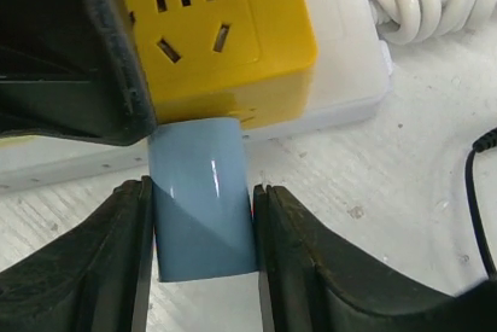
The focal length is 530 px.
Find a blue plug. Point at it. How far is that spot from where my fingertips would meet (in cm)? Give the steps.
Where the fingertips would meet: at (204, 194), depth ≈ 14.9 cm
Blue plug: at (196, 157), depth ≈ 13.6 cm
Ahead = object depth - fingertip depth = 13.6 - 14.9 = -1.3 cm
Right of the fingertips ≈ -0.2 cm
Down from the fingertips ≈ -1.1 cm
Straight-line distance = sqrt(ahead^2 + right^2 + down^2) = sqrt((-1.3)^2 + (-0.2)^2 + (-1.1)^2) = 1.7 cm
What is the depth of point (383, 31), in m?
0.211
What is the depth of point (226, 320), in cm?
20.3
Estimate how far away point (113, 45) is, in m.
0.091
